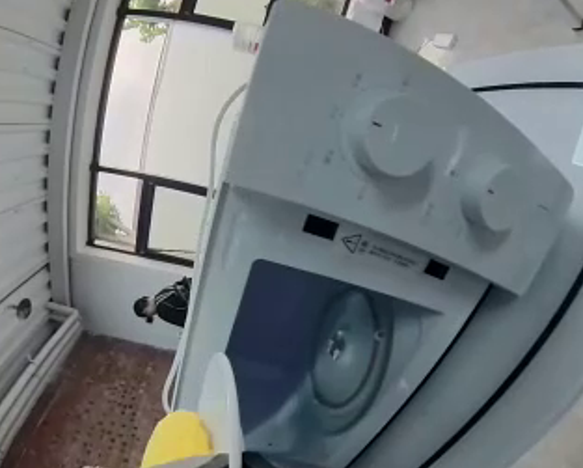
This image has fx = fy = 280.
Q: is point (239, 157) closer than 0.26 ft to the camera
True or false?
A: false
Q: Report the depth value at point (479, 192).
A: 0.5 ft
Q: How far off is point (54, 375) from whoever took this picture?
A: 7.0 ft
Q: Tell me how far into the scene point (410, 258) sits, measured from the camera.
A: 0.7 ft
